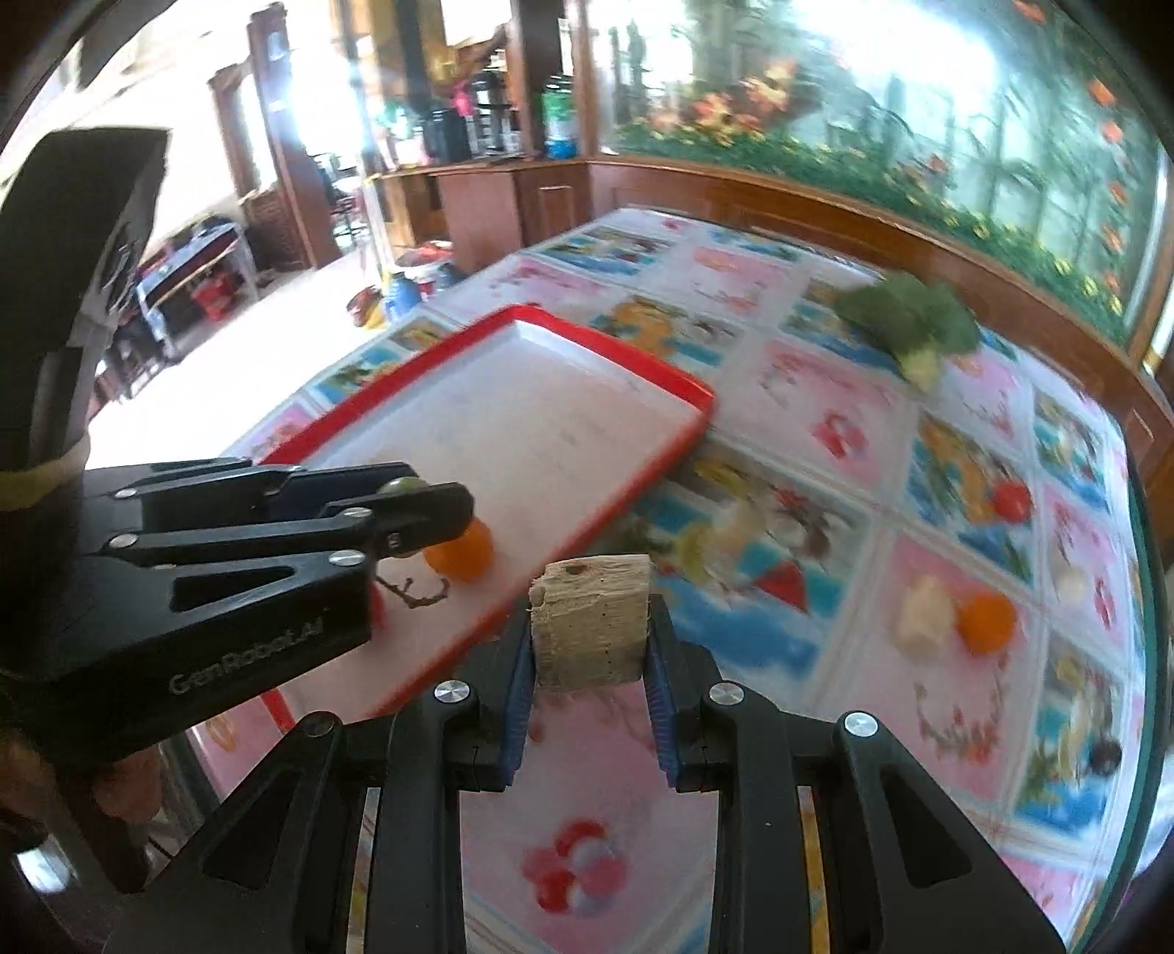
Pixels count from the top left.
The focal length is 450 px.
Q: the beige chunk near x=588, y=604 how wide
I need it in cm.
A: Approximately 2.7 centimetres.
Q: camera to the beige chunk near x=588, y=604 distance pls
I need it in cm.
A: Approximately 10.1 centimetres.
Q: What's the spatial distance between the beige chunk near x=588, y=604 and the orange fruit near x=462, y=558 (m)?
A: Approximately 0.116 metres.
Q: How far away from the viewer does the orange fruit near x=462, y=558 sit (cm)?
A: Approximately 20.2 centimetres.
